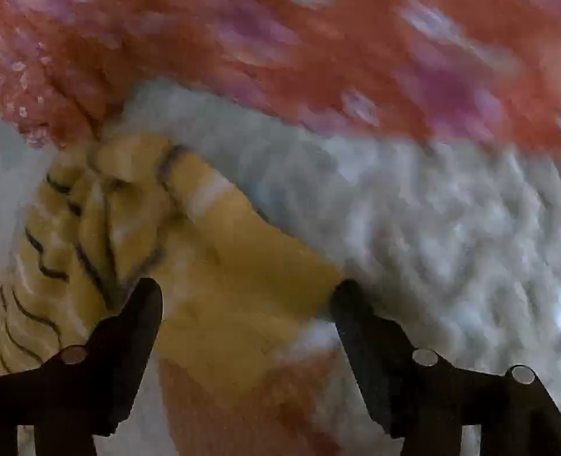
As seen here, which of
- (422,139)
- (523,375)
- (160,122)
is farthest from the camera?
(160,122)

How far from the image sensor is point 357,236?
151 millimetres

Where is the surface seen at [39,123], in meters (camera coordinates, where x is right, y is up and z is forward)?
(-0.222, 0.093, 0.266)

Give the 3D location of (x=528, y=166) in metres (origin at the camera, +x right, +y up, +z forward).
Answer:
(0.107, 0.023, 0.125)

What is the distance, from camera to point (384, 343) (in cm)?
8.0

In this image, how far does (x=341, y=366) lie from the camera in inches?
5.45

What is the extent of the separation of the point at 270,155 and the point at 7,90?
1.134 feet

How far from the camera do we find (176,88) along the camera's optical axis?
0.213 m

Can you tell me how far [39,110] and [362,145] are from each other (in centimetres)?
27.2

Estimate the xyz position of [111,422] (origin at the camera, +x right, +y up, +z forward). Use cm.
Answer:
(-3.5, -4.4, 6.4)

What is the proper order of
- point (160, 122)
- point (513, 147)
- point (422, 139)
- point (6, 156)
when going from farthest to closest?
point (6, 156)
point (160, 122)
point (422, 139)
point (513, 147)

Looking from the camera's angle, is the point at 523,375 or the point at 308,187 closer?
the point at 523,375

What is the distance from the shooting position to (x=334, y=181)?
160 mm

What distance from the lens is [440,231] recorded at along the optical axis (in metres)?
0.137

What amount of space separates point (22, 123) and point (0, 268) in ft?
0.502

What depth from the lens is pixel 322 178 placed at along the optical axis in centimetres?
16.2

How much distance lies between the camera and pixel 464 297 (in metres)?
0.126

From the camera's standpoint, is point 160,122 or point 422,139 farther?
point 160,122

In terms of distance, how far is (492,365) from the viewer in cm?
11.5

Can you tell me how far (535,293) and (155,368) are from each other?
18.7cm

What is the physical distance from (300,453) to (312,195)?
117 millimetres

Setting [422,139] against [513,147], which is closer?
[513,147]

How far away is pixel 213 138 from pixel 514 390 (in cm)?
18.0
